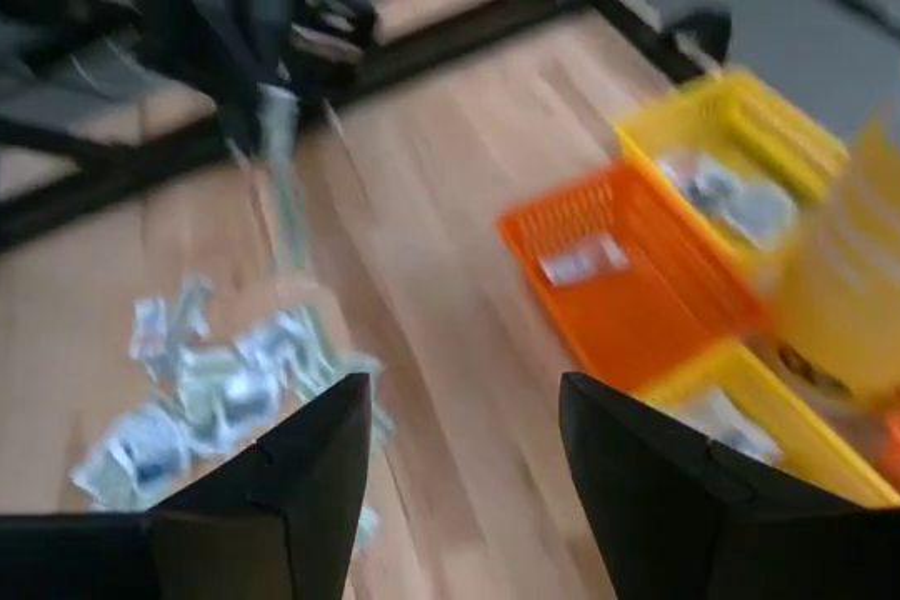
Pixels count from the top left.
The horizontal offset in the image from the tool tip to the yellow basket at (824, 460) is 201 millimeters to the right.
Measured sideways from the fingers, the position of the orange basket at (642, 315) is 148 millimeters to the right.
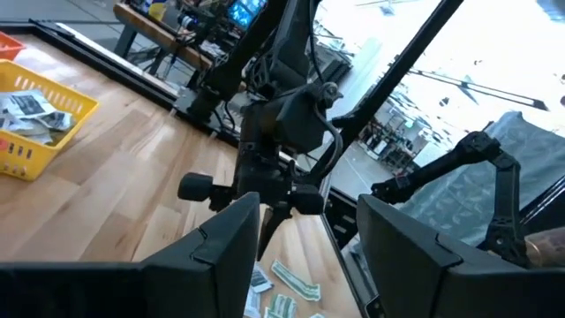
The horizontal offset in the image from the tool tip to the yellow basket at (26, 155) is 270 millimeters to the left.
